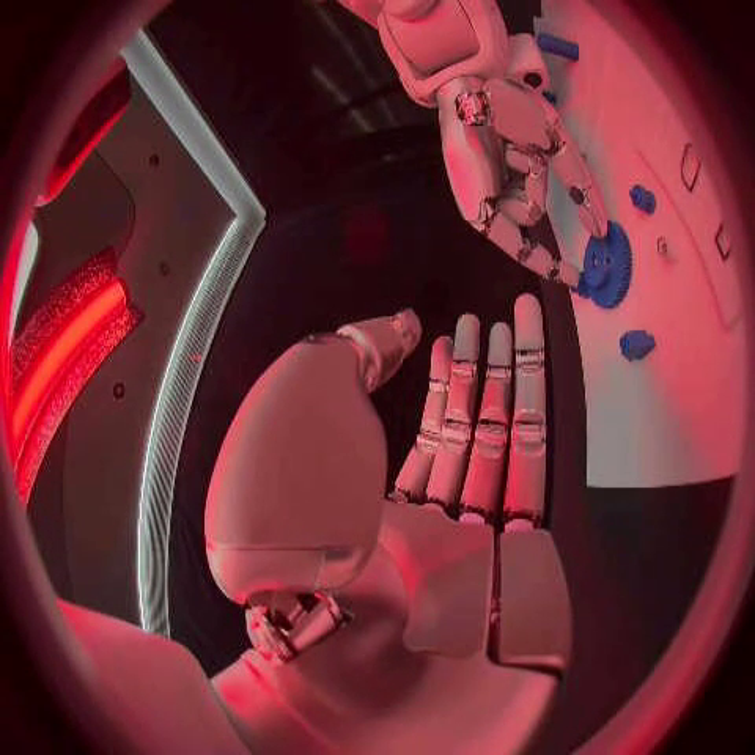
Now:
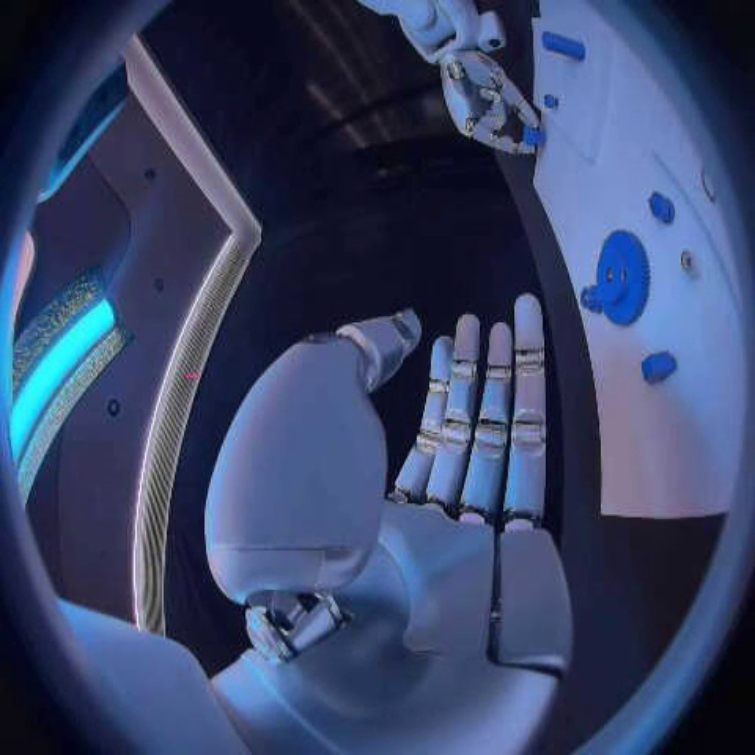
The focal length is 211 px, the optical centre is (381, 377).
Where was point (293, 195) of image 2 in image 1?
[298, 180]
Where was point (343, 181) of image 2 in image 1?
[348, 166]
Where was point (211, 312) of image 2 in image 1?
[215, 295]
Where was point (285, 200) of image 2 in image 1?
[290, 184]
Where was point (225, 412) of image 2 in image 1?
[229, 394]
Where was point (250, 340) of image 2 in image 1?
[255, 323]
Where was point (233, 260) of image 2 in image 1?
[237, 243]
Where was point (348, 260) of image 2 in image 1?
[353, 245]
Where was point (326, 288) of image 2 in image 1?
[331, 273]
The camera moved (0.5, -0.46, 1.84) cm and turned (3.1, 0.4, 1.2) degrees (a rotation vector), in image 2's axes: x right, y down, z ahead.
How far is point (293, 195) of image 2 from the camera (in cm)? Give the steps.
Same point in image 1: (298, 180)
Lens distortion: too large to triangulate
Estimated depth ~ 117.8 cm
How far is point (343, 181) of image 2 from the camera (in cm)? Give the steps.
Same point in image 1: (348, 166)
Lens distortion: small
Without the rotation = (348, 166) rotated by (-3.1, -0.4, -1.2) degrees = (344, 188)
Shift in y = 188 - 181 = 7 px, too small to triangulate
Estimated depth ~ 112.0 cm
